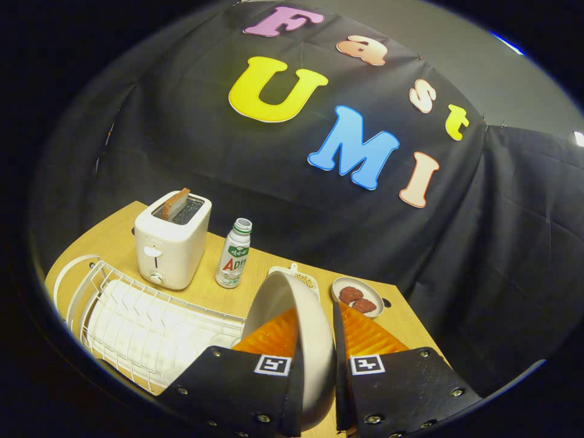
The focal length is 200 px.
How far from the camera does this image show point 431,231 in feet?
2.97

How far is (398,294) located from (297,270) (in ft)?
1.46

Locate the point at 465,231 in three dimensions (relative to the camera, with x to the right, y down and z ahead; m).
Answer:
(0.946, 0.069, 0.790)

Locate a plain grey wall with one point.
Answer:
[478, 67]

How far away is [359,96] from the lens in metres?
0.65

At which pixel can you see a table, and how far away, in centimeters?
(215,292), 40.7 centimeters

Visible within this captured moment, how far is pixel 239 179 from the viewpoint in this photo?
693 millimetres

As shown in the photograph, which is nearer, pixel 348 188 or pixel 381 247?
pixel 348 188

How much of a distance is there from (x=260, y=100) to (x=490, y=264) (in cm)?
132.7

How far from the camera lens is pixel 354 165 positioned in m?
0.76

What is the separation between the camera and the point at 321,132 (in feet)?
2.25

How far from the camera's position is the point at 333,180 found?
762 mm

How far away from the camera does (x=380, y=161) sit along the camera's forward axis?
768 millimetres

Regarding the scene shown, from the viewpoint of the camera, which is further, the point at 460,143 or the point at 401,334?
the point at 460,143

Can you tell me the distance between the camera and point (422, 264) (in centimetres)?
94.7

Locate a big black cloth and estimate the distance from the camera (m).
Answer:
(270, 177), 0.713 m

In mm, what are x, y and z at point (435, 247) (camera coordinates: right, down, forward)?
(821, 187, 921)

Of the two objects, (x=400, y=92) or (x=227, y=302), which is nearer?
(x=227, y=302)

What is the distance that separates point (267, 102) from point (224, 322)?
764 millimetres

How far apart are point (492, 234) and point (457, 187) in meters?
0.39
